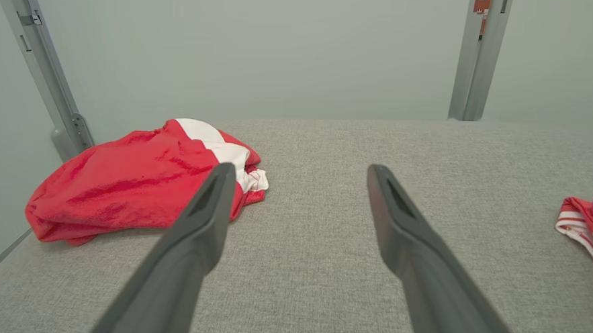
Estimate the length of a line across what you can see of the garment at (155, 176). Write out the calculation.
Real size ≈ 22.8 cm
Endpoints: (30, 198), (260, 159)
Size in pixels = √((260 − 30)² + (198 − 159)²) = 233 px
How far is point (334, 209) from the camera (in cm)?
29.0
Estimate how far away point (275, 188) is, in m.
0.323
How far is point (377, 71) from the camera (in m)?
0.719
